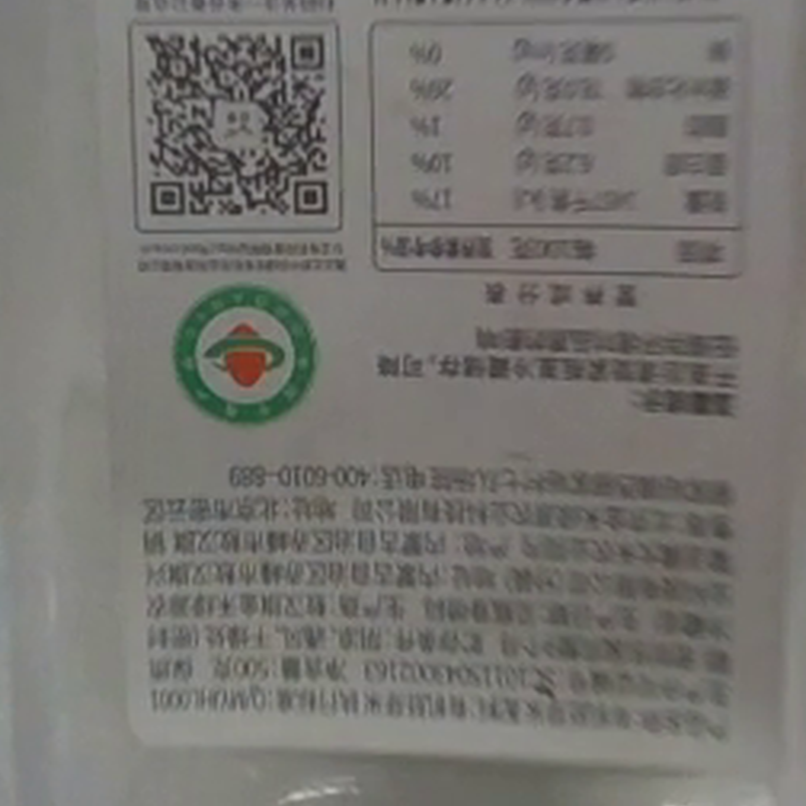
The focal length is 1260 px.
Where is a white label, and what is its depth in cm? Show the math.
Pixel: (494, 548)
Opposite edges: (110, 278), (791, 278)
Apparent size = 791 − 110 = 681 px
Actual size ≈ 8.8 cm
Distance = focal length × actual size ÷ apparent size = 1260 × 8.8 ÷ 681 = 16.3 cm
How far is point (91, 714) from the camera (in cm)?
17.3
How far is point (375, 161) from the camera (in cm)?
15.9
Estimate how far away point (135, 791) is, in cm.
17.4
